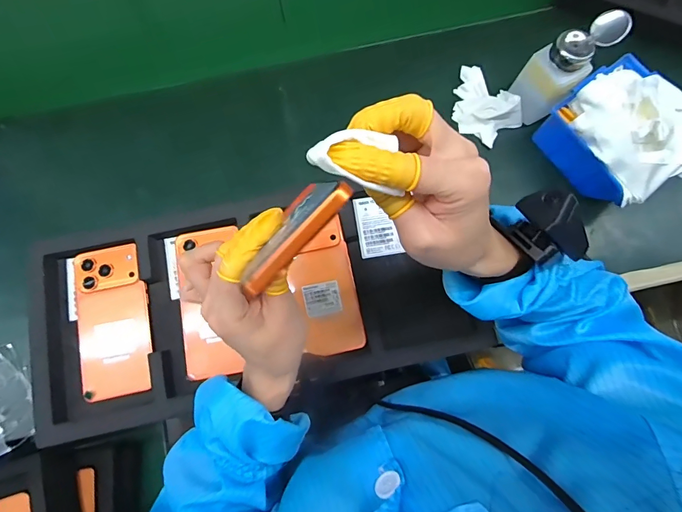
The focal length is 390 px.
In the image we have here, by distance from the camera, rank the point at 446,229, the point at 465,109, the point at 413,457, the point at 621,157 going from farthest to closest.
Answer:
the point at 465,109 > the point at 621,157 > the point at 413,457 > the point at 446,229

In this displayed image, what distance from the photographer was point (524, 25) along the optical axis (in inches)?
21.85

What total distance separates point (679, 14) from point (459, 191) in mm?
518

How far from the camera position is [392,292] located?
44.3 cm

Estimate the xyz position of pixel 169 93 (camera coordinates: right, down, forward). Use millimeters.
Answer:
(-221, -209, 502)

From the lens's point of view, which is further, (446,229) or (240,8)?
(240,8)

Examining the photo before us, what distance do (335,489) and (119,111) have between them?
50.3cm

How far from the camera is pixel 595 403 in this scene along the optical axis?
274 millimetres

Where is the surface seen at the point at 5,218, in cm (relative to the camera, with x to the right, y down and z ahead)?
(-40.4, -4.6, 47.1)

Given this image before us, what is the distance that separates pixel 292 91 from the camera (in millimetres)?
502

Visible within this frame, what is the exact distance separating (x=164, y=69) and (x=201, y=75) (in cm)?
6.9

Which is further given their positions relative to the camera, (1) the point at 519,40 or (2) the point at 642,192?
(1) the point at 519,40

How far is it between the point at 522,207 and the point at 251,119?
0.357 metres

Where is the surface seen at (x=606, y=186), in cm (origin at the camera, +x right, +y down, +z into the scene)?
(28.9, -7.5, 42.5)

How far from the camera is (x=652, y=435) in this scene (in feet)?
0.760

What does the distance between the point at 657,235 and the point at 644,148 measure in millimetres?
122

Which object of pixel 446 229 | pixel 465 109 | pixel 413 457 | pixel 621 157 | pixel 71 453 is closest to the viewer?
pixel 446 229

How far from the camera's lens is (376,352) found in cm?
42.3

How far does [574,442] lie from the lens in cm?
26.2

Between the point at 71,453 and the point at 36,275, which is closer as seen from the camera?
the point at 36,275

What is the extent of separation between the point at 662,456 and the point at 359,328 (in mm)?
264

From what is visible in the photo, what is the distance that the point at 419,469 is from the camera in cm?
27.5

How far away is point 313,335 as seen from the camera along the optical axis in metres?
0.424
